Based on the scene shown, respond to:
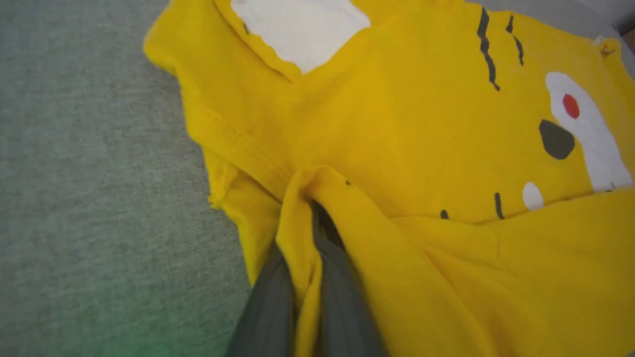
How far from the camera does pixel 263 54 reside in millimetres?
111

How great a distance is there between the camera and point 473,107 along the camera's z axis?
0.138m

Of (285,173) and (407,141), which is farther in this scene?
(407,141)

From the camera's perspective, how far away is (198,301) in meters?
0.080

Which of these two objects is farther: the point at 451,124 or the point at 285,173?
the point at 451,124

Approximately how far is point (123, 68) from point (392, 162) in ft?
0.397

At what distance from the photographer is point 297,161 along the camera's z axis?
0.097 meters

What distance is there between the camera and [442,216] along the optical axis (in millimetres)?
108

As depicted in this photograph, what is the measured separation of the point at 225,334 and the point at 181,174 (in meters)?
0.058

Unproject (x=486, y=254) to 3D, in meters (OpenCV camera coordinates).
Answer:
(0.074, 0.036, 0.104)

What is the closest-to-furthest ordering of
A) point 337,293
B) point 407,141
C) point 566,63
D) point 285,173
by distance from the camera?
1. point 337,293
2. point 285,173
3. point 407,141
4. point 566,63

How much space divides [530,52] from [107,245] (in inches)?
11.32

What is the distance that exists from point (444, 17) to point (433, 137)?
0.343 feet

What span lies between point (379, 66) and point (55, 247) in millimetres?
148

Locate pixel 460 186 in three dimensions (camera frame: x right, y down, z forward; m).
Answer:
(0.070, 0.007, 0.116)

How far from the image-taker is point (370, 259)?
2.98 inches

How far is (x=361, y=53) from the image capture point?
12.4cm

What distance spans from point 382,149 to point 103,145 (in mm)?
109

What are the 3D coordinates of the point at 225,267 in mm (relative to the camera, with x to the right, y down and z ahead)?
(-31, 34, 85)

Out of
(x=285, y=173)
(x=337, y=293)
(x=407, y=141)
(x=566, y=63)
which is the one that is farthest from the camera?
(x=566, y=63)

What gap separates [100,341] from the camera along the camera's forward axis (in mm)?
70

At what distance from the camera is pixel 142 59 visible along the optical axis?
0.338 ft
